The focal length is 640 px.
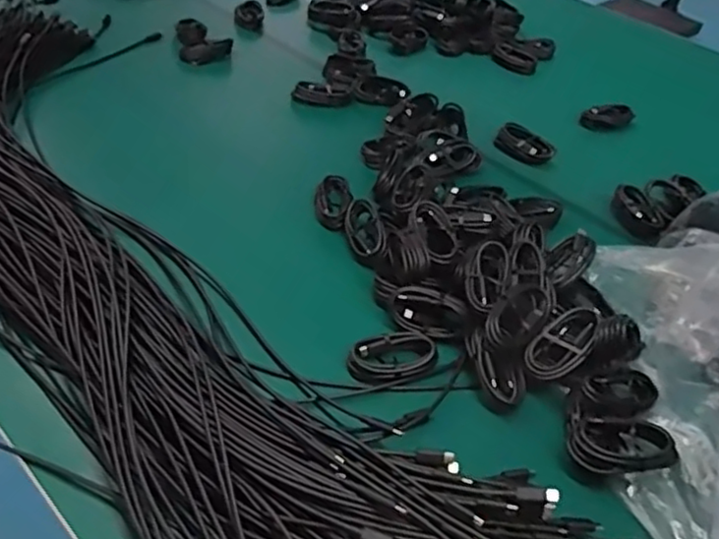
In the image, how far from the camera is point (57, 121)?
738 millimetres

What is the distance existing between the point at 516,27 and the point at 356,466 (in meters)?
0.854

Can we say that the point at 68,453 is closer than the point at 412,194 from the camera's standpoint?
Yes

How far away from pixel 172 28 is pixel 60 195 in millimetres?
423

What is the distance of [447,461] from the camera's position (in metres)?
0.451

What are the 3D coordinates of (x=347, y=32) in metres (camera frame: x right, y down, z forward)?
(-0.020, -0.359, 0.982)

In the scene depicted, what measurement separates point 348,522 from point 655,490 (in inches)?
9.32

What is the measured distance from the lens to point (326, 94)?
846 mm

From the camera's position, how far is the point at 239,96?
0.841m

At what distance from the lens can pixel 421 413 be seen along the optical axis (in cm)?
50.4

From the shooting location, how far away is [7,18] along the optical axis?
0.830 metres

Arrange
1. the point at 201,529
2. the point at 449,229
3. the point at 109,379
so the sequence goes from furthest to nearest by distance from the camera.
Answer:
the point at 449,229 > the point at 109,379 > the point at 201,529

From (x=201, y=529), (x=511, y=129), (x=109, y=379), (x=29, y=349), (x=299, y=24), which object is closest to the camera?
(x=201, y=529)

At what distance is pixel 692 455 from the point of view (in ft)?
1.584

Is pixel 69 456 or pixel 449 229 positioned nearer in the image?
pixel 69 456

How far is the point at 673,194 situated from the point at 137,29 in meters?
0.752

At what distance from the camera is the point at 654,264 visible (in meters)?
0.604

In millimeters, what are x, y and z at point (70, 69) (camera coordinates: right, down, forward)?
(-374, -258, 812)

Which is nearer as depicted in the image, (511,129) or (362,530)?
(362,530)

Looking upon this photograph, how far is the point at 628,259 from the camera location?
1.984 feet

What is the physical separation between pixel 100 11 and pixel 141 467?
31.03 inches

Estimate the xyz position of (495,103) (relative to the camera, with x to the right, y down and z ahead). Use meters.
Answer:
(0.186, -0.229, 0.905)

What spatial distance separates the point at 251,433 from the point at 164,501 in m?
0.071
